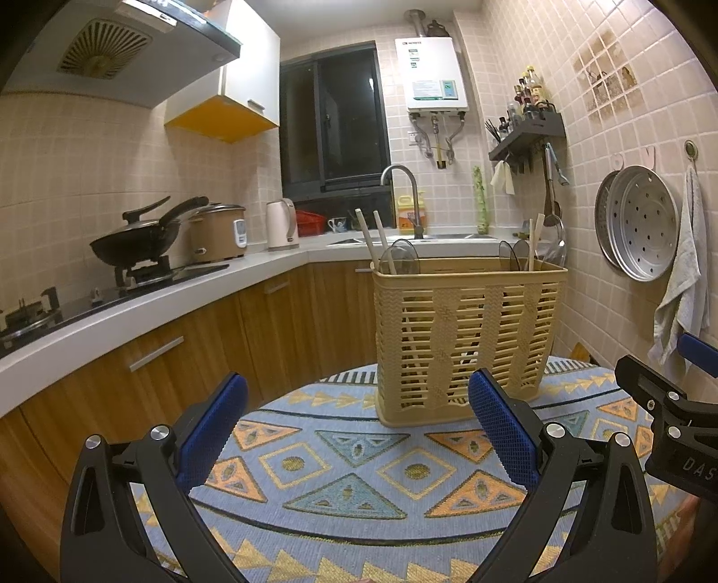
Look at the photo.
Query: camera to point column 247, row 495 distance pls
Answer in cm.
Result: 16.0
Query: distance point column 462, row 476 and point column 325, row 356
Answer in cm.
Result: 105.5
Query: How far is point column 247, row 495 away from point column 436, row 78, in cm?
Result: 174.4
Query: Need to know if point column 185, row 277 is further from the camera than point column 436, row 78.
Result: Nope
